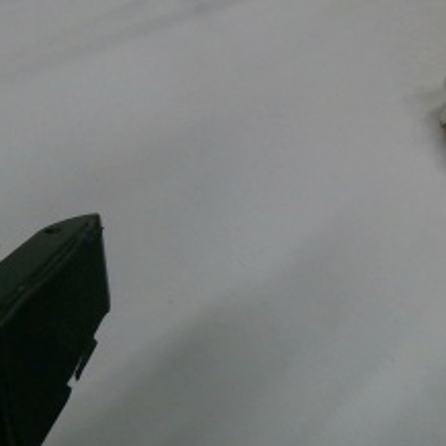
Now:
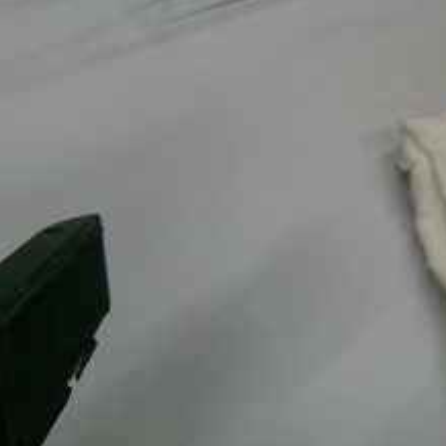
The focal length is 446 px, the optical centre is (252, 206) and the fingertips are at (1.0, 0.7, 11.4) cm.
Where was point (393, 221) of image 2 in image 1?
[443, 173]
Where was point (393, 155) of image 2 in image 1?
[438, 112]
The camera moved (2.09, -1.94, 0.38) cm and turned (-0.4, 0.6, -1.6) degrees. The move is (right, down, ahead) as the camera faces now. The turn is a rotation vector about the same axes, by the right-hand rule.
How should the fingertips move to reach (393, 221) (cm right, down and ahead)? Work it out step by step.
Same point in image 1: (443, 173)
Lens distortion: small
Corrected for the turn = (443, 173) rotated by (0.4, -0.6, 1.6) degrees = (438, 175)
Disparity in y = 175 - 221 = -46 px
Pixels from centre = 175 - 206 = -31 px
Depth = (focal length * move down - pixels from centre * move ahead) / disparity = (446 * (-1.94) - (-31) * 0.38) / (-46) = (-865.24 - (-11.78)) / (-46) = -853.46 / (-46) = 18.6 cm
Right of the camera = (x - centre x) * depth / focal length = (393 - 252) * 18.6 / 446 = 5.9 cm
Down from the camera = (y - centre y) * depth / focal length = (221 - 206) * 18.6 / 446 = 0.6 cm
From the fingertips = (right, down, depth) - fingertips = (5.9, 0.6, 18.6) - (1.0, 0.7, 11.4) = (4.9, -0.1, 7.2) cm
Between the fingers? no
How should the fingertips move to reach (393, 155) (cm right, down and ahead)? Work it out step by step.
Same point in image 1: (438, 112)
Lens distortion: small
Corrected for the turn = (438, 112) rotated by (0.4, -0.6, 1.6) degrees = (435, 114)
Disparity in x = 435 - 393 = 42 px
Pixels from centre = 435 - 252 = 183 px
Depth = (focal length * move right - pixels from centre * move ahead) / disparity = (446 * 2.09 - 183 * 0.38) / 42 = (932.14 - 69.54) / 42 = 862.6 / 42 = 20.5 cm
Right of the camera = (x - centre x) * depth / focal length = (393 - 252) * 20.5 / 446 = 6.5 cm
Down from the camera = (y - centre y) * depth / focal length = (155 - 206) * 20.5 / 446 = -2.3 cm
From the fingertips = (right, down, depth) - fingertips = (6.5, -2.3, 20.5) - (1.0, 0.7, 11.4) = (5.5, -3.0, 9.1) cm
Between the fingers? no
